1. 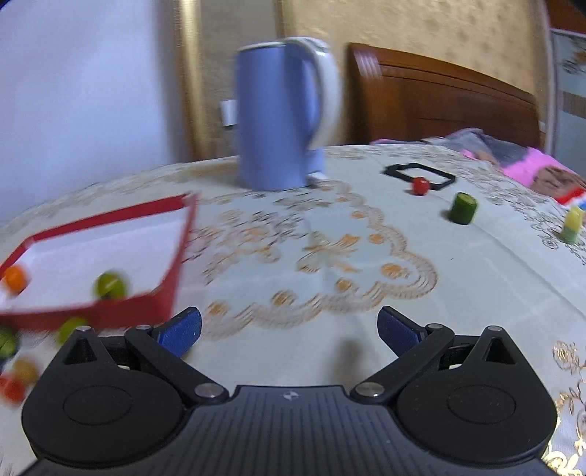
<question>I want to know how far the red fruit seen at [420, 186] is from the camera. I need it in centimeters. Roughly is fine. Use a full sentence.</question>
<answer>The red fruit seen at [420, 186] has a depth from the camera of 35 centimeters.</answer>
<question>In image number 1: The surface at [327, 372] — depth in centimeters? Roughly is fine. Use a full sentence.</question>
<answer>Relative to the camera, the surface at [327, 372] sits at a depth of 15 centimeters.</answer>
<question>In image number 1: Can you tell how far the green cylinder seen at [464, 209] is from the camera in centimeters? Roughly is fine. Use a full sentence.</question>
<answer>The green cylinder seen at [464, 209] appears at a camera distance of 27 centimeters.</answer>
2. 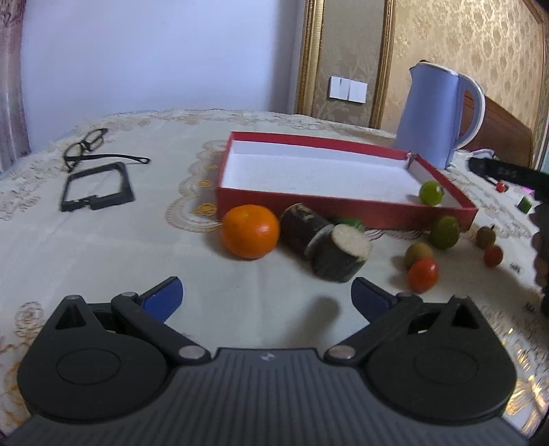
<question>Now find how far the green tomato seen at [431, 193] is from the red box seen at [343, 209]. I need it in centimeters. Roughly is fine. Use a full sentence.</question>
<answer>The distance from the red box seen at [343, 209] to the green tomato seen at [431, 193] is 13 centimeters.</answer>
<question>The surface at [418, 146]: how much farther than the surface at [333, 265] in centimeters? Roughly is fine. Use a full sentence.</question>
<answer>Compared with the surface at [333, 265], the surface at [418, 146] is farther from the lens by 30 centimeters.</answer>
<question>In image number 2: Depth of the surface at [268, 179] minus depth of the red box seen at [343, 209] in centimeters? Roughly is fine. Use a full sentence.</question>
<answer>Subtracting the depth of the red box seen at [343, 209] from that of the surface at [268, 179] gives 9 centimeters.</answer>
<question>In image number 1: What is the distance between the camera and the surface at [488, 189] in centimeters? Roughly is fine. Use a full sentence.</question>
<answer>The distance between the lens and the surface at [488, 189] is 37 centimeters.</answer>
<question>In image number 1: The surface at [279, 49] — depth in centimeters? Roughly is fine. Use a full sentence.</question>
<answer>Along the camera's viewing axis, the surface at [279, 49] is 31 centimeters out.</answer>
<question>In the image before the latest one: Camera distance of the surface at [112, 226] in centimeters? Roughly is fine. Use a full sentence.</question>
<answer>The scene depth at the surface at [112, 226] is 31 centimeters.</answer>
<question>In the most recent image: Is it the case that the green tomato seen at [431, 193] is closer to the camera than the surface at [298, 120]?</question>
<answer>yes</answer>
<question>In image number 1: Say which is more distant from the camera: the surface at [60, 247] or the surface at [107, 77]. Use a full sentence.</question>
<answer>Depth comparison of the surface at [60, 247] and the surface at [107, 77]: the farther is the surface at [107, 77].</answer>
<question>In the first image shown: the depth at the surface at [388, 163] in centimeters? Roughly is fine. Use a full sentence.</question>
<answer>The range from the camera to the surface at [388, 163] is 49 centimeters.</answer>
